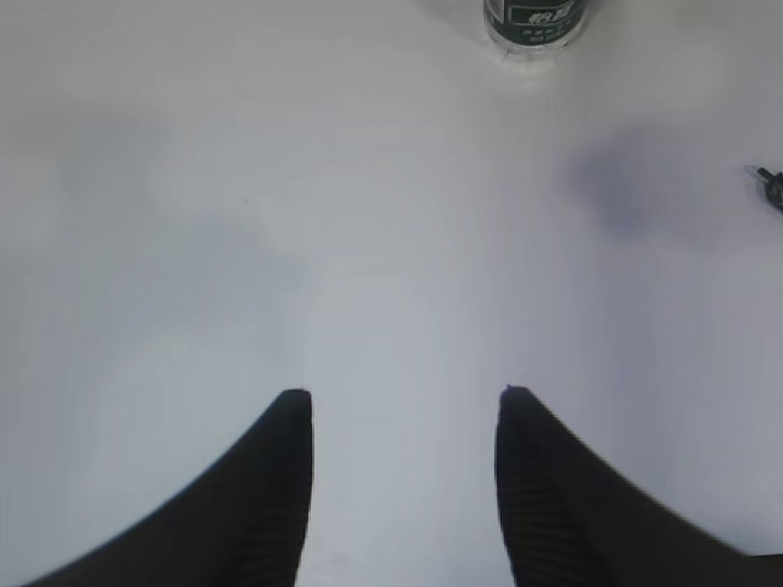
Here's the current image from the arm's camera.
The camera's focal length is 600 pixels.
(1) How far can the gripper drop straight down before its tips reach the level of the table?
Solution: about 242 millimeters
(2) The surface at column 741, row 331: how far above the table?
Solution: about 0 millimeters
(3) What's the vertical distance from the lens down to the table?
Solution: about 364 millimeters
